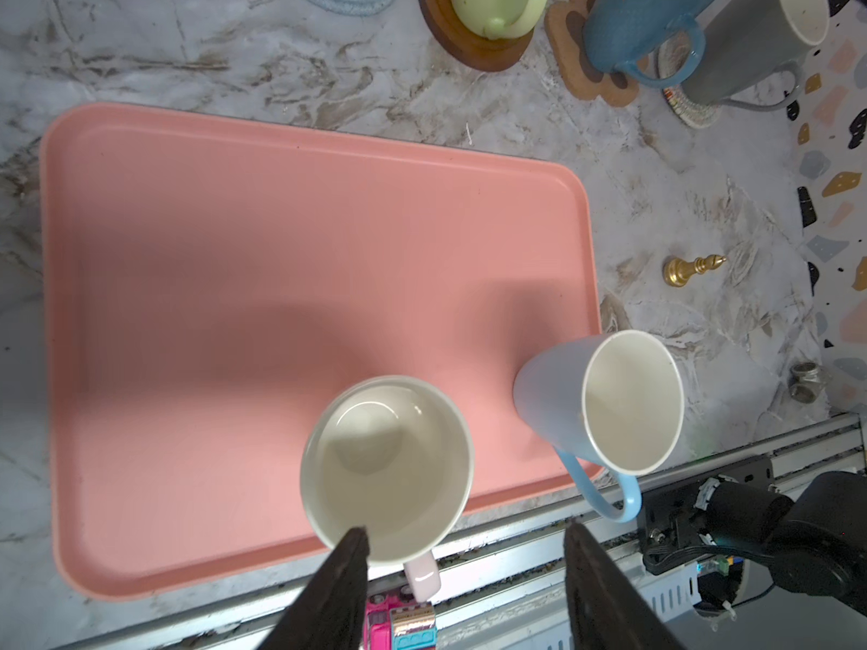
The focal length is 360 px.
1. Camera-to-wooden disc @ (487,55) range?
31.7 cm.
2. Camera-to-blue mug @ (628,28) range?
31.7 cm.
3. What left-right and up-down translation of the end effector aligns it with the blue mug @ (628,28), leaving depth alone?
Right: 14.7 cm; up: 17.4 cm.
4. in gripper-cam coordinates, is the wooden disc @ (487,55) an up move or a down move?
Up.
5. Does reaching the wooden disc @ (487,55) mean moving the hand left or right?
Right.
